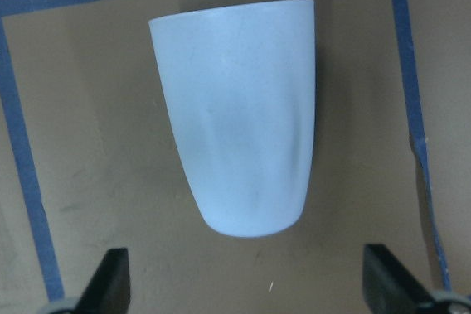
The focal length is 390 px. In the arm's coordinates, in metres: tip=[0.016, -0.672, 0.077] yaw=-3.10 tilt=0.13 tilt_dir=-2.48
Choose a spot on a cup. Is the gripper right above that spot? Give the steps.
Cup: at (235, 65)
Spot straight below the gripper: (236, 239)
Error right in the image ≈ -0.001 m
Error up in the image ≈ 0.079 m
Image right, in the arm's axes = (cos(yaw), sin(yaw)) = (cos(-3.10), sin(-3.10)) = (-0.999, -0.042)
Image up, in the arm's axes = (-sin(yaw), cos(yaw)) = (0.042, -0.999)
Move = error right × image right + error up × image up = -0.001 × (-0.999, -0.042) + 0.079 × (0.042, -0.999) = (0.004, -0.079) m
Target = tip + move = (0.016, -0.672) + (0.004, -0.079) = (0.020, -0.751) m
Distance to move = √(0.004² + (-0.079)²) = 0.079 m
Lined up (within 0.02 m)? 0.079 ≥ 0.02, so no
